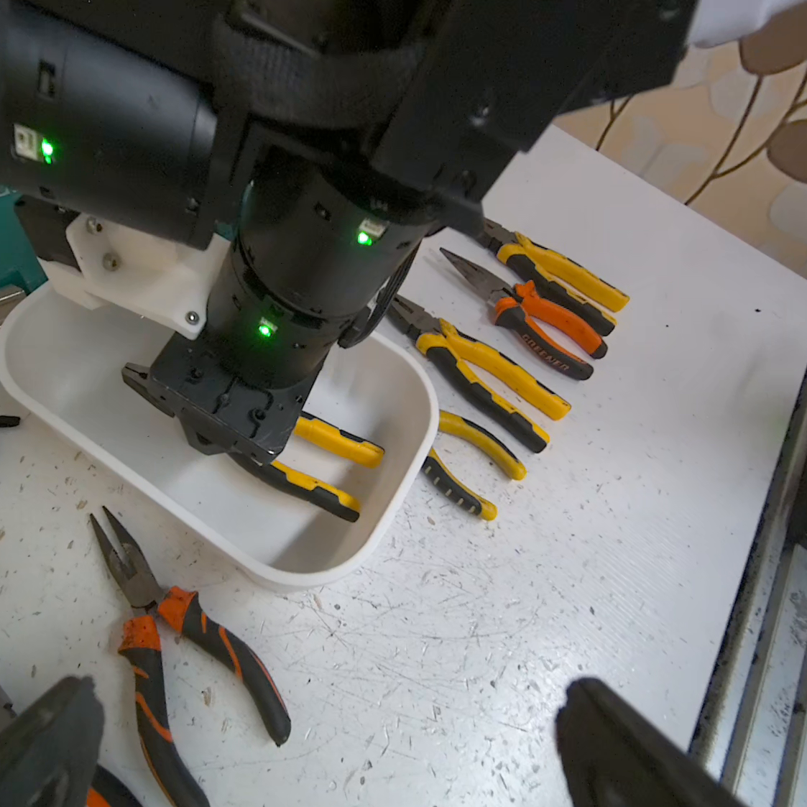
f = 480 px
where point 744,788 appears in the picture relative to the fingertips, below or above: Below
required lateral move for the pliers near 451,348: Right
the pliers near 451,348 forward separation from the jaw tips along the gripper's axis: 309 millimetres
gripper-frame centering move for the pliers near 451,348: 95 millimetres right and 34 millimetres down
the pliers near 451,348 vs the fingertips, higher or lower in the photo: Higher
